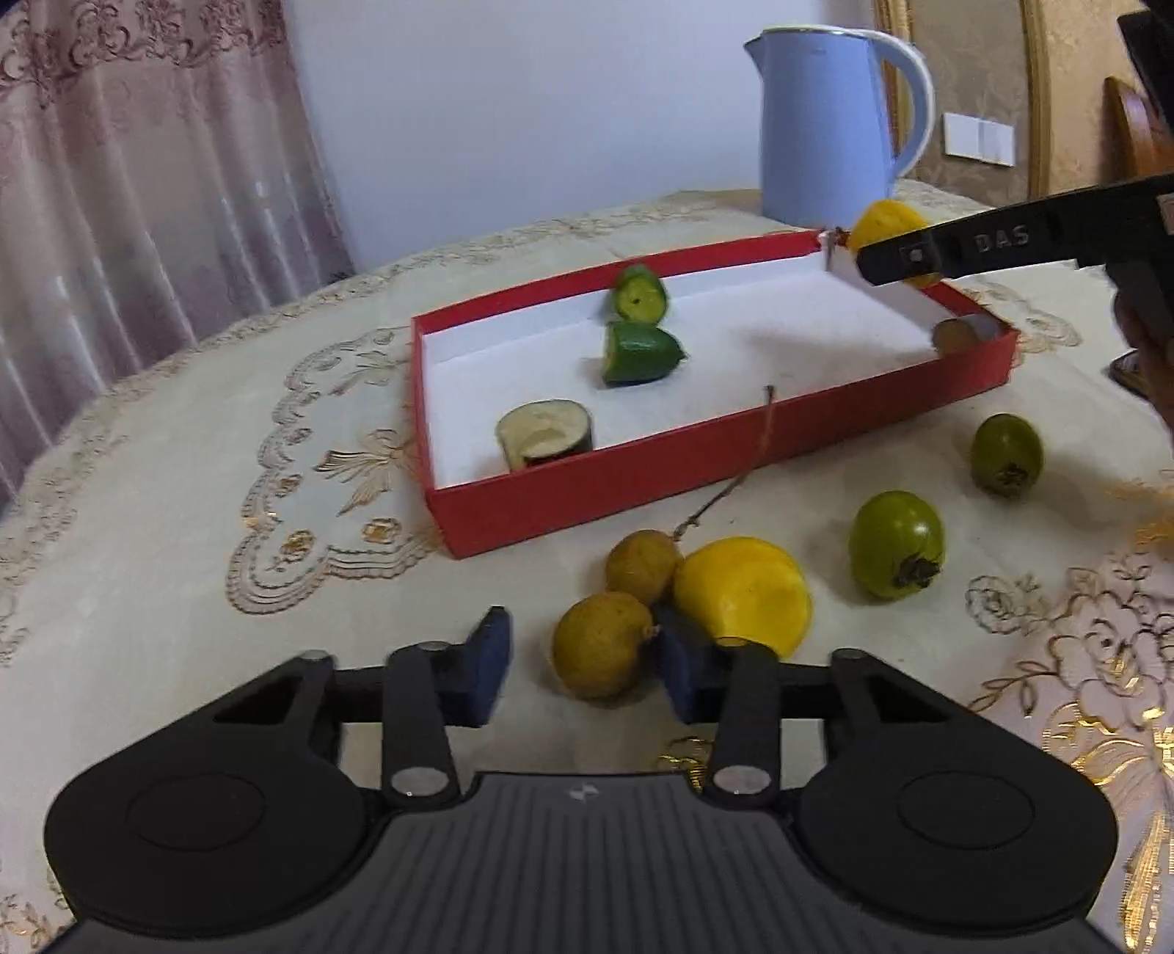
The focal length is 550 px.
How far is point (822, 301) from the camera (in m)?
0.336
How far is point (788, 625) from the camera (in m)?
0.143
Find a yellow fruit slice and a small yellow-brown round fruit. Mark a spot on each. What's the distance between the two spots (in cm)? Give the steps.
Yellow fruit slice: at (743, 588), depth ~ 14.3 cm
Small yellow-brown round fruit: at (601, 634), depth ~ 14.0 cm
Difference across the image ~ 4.0 cm
Depth difference = 14.3 - 14.0 = 0.3 cm
Distance = sqrt(difference across the image**2 + depth difference**2) = sqrt(4.0**2 + 0.3**2) = 4.0 cm
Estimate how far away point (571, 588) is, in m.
0.189
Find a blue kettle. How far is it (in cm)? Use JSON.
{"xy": [829, 164], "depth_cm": 45.1}
